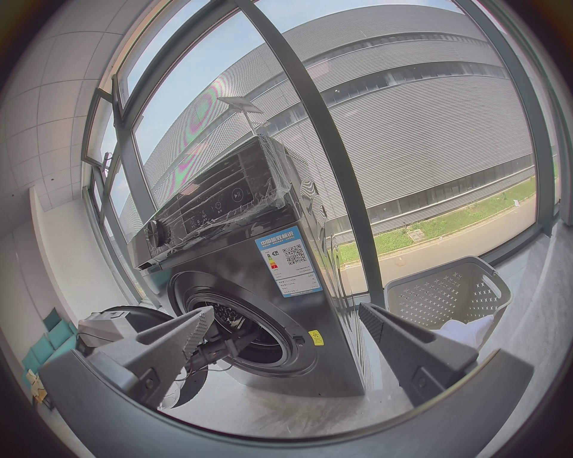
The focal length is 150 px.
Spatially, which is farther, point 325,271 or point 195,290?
point 195,290

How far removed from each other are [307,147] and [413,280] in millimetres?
657

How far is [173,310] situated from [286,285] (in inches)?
17.56

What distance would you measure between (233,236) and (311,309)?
0.590 feet

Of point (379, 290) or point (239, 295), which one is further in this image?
point (379, 290)

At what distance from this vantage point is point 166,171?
94.0 cm

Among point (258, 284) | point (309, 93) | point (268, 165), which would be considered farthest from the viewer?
point (309, 93)

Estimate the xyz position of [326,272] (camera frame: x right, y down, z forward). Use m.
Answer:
(0.071, 0.074, 0.250)

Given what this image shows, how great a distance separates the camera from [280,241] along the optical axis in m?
0.217

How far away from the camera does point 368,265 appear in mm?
574

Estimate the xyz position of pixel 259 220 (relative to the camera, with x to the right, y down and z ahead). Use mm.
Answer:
(-35, -11, 210)

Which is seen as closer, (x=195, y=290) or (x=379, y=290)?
(x=195, y=290)

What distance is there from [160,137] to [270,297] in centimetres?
135.5

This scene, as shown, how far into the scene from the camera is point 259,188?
190mm

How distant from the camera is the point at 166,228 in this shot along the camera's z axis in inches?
10.71

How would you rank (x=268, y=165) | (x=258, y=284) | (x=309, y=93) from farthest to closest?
(x=309, y=93) > (x=258, y=284) > (x=268, y=165)

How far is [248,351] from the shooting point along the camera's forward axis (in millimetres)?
442

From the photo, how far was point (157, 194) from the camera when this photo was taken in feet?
3.430

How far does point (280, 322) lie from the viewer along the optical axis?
28.5 centimetres

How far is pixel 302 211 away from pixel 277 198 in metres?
0.053

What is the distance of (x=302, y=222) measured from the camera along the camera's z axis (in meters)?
0.211

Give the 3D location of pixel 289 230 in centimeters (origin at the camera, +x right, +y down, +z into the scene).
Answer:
(0.6, 0.3, 20.8)
